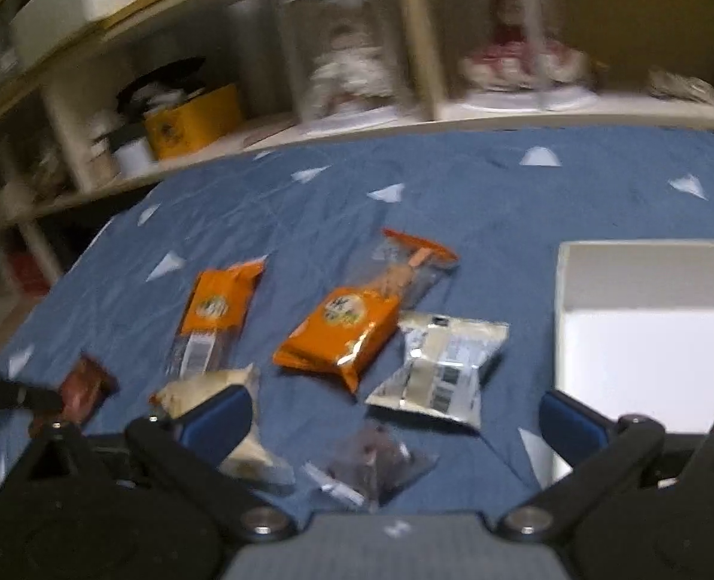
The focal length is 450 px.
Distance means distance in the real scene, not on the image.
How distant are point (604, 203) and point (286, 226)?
290 mm

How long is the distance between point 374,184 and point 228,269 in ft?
0.558

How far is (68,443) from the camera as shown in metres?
0.073

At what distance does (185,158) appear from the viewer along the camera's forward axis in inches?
27.96

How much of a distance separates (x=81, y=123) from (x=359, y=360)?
2.712 feet

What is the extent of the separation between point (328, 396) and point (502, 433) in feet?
0.351

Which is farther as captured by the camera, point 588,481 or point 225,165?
point 225,165

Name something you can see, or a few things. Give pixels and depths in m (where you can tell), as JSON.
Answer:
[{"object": "small dark clear-wrapped snack", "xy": [371, 460]}, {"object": "white box", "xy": [696, 301], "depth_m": 0.229}]

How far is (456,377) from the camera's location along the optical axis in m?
0.234

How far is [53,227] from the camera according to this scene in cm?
92.9

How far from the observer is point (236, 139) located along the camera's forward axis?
722 mm

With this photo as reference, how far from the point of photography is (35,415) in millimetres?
207

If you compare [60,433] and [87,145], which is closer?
[60,433]

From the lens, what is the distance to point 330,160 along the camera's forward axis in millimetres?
506

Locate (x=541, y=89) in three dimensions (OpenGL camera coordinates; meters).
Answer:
(0.226, 0.252, -0.482)

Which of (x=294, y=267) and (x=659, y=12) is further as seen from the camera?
(x=659, y=12)

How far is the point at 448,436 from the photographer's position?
230 millimetres

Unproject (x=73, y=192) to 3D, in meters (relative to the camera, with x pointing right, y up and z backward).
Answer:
(-0.615, 0.206, -0.804)
